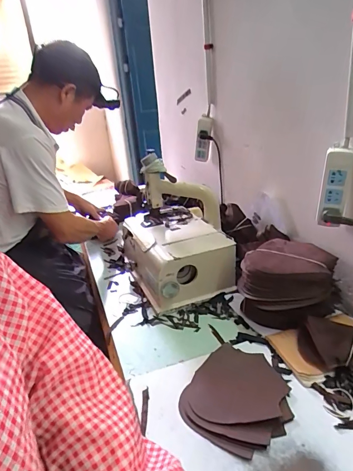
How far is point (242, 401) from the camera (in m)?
0.634
